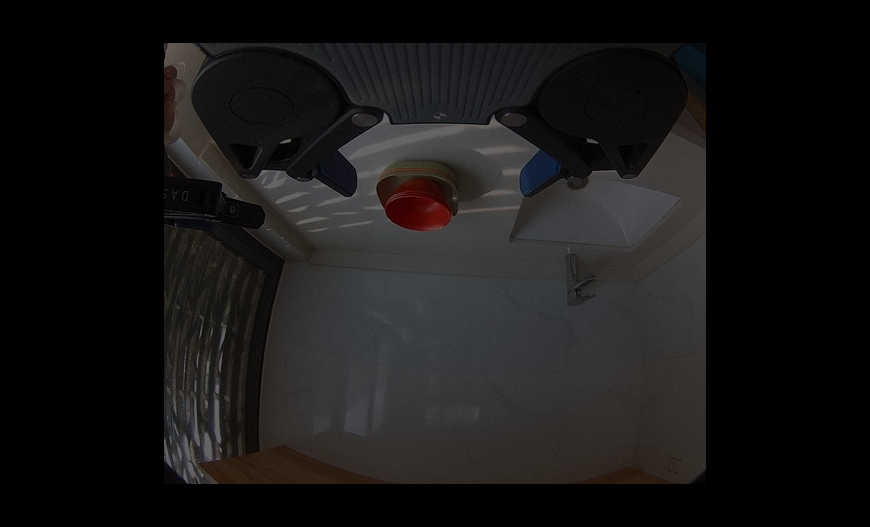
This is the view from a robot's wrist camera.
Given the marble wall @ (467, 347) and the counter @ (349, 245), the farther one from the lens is the counter.
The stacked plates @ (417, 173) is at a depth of 14.1 inches.
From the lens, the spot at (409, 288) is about 26.2 inches away.
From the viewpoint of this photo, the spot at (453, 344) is 23.2 inches away.
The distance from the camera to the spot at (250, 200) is 18.6 inches.
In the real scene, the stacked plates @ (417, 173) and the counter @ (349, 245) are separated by 17.4 inches, point to point.
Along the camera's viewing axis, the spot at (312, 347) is 24.5 inches out.
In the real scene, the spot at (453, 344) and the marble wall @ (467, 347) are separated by 1.5 inches, point to point.
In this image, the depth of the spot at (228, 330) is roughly 21.2 inches.
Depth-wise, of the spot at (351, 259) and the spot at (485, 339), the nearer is the spot at (485, 339).
